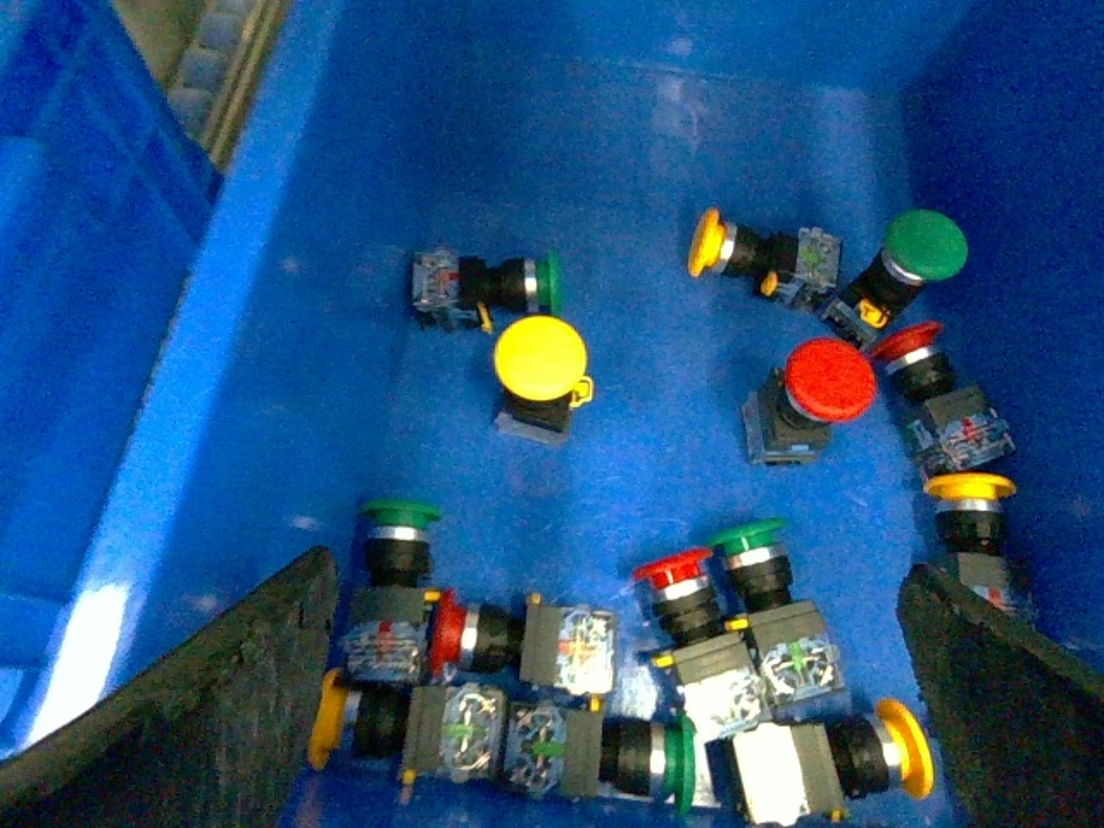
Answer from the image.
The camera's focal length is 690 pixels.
If the image is turned a quarter turn counterclockwise, does the red button at (x=918, y=337) end up higher or lower than the yellow button at (x=539, y=352)?

higher

From the camera's view, which side of the red cap at (x=830, y=378) faces away from the yellow button at (x=539, y=352), right or left, so a sideways reach there won't hit the yellow button at (x=539, y=352)?

right

